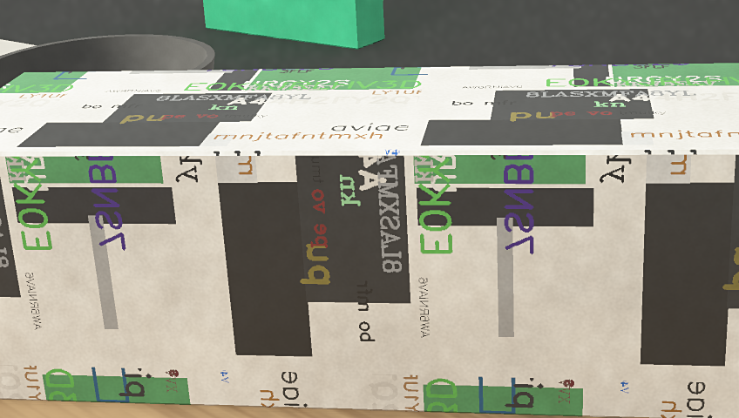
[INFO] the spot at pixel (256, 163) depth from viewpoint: 26 centimetres
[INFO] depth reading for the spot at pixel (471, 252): 27 centimetres
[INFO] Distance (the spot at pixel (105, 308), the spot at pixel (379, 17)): 290 centimetres
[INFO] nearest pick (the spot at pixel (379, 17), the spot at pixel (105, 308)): the spot at pixel (105, 308)
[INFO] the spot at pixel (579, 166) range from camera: 25 centimetres
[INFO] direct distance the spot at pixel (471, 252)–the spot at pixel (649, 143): 4 centimetres
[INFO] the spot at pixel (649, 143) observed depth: 26 centimetres
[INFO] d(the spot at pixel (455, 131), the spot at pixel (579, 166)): 3 centimetres
